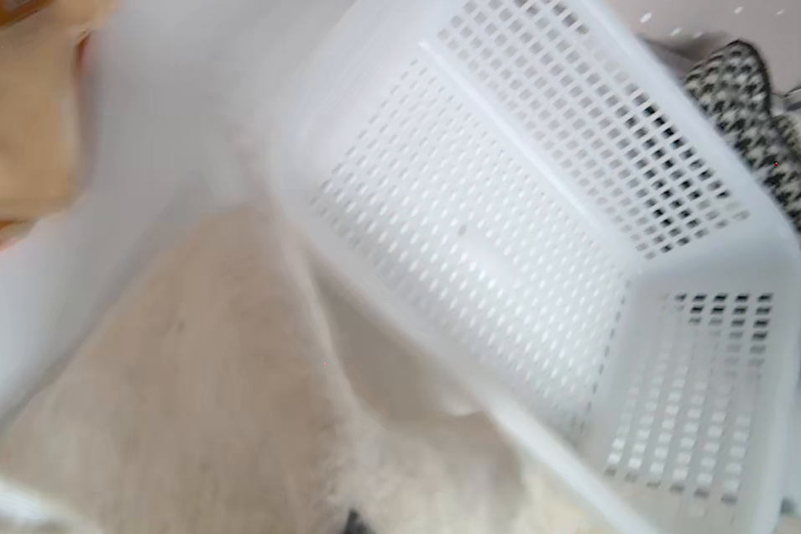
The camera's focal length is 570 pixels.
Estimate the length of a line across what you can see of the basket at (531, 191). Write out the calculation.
Actual span ≈ 36.9 cm
Edges: (335, 25), (781, 500)
Span in pixels = √((781 - 335)² + (500 - 25)²) = 652 px
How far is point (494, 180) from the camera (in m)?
0.43
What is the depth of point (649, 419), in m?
0.41
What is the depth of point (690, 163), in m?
0.41
